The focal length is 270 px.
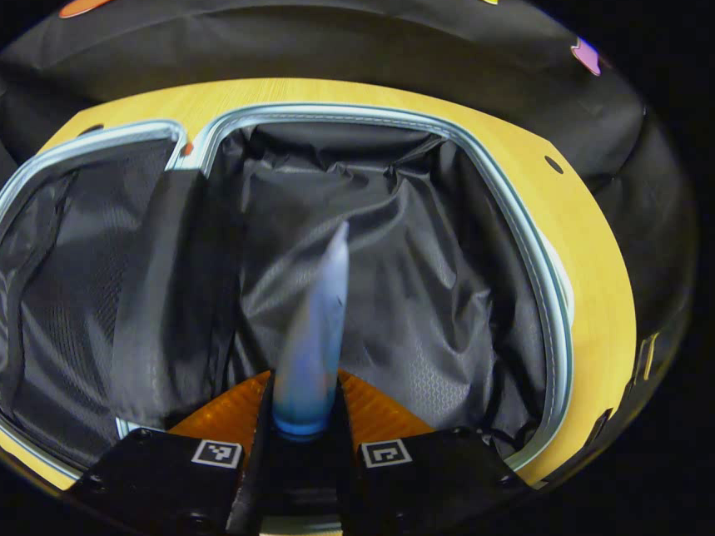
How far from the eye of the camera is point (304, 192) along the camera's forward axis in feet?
0.683

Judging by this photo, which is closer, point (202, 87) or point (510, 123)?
point (202, 87)

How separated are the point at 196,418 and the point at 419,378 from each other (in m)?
0.145

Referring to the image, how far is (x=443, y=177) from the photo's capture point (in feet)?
0.755

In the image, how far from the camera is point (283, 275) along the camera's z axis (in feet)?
0.592

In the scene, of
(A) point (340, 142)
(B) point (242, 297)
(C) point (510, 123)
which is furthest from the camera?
(C) point (510, 123)

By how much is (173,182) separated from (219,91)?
304mm

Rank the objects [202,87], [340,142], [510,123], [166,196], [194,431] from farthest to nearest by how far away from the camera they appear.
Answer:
[510,123], [202,87], [340,142], [166,196], [194,431]

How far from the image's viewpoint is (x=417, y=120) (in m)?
0.192

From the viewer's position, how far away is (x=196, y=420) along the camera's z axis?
0.072 m

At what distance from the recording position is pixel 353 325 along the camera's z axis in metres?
0.180

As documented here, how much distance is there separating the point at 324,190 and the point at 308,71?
0.958 ft

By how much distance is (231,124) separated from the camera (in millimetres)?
158

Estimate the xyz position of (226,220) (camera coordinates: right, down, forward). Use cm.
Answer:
(-8.7, -3.7, 16.1)

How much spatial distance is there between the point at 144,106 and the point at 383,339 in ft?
1.553

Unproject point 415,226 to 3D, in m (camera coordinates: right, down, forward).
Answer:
(0.051, -0.039, 0.223)

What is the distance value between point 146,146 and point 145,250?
0.135 metres

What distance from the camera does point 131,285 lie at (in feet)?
0.298

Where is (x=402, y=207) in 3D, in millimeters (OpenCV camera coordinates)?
(41, -59, 226)

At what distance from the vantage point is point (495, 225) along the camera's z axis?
0.186m

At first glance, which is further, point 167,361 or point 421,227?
point 421,227

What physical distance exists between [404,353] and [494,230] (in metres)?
0.123

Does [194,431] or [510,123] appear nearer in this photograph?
[194,431]
